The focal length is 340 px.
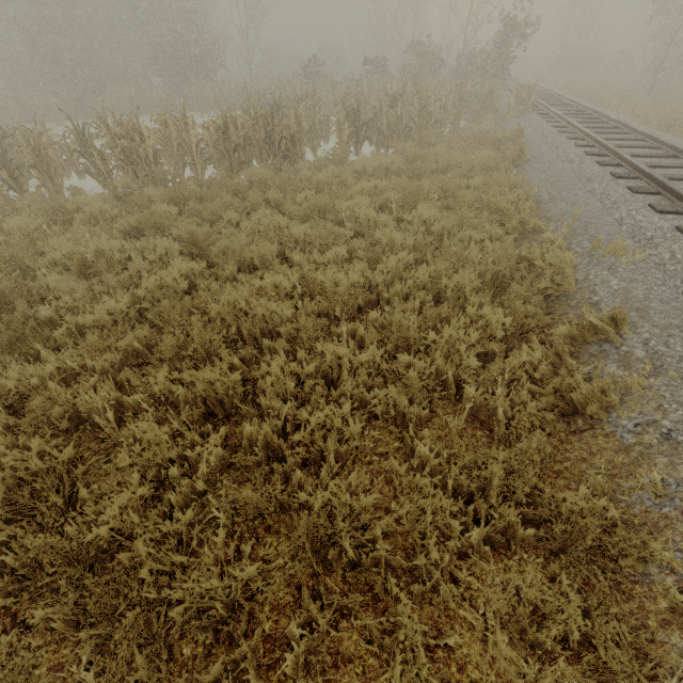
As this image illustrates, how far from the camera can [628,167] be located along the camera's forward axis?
7.71m

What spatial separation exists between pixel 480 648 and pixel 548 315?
12.6ft

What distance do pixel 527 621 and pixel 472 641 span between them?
1.28 feet

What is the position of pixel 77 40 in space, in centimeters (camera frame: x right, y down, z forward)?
(-1602, -1829, 2072)

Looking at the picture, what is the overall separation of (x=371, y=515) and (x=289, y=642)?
3.05 ft

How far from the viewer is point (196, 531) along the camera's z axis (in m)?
2.56

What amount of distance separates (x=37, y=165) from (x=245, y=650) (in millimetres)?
11104

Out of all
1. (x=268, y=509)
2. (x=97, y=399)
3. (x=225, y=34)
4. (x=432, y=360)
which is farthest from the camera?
(x=225, y=34)

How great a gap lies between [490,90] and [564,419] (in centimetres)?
1702

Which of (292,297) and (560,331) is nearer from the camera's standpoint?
(560,331)

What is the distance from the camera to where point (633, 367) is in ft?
11.4

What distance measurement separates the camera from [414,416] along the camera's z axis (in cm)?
329

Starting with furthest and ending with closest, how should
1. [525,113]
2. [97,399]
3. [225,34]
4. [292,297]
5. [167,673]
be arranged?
[225,34] → [525,113] → [292,297] → [97,399] → [167,673]

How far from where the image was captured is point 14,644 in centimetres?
215

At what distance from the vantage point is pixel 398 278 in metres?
5.33

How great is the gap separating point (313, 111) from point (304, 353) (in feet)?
38.9

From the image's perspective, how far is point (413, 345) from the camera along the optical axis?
396cm

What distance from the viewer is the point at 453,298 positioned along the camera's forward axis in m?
4.66

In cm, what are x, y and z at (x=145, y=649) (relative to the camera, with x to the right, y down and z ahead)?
(-120, 189, 210)

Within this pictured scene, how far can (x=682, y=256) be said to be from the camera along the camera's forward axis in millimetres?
4711

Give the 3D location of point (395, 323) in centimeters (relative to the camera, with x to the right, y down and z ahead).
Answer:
(63, -20, 397)

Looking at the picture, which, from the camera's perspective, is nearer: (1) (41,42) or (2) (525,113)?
(2) (525,113)

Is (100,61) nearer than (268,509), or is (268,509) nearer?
(268,509)
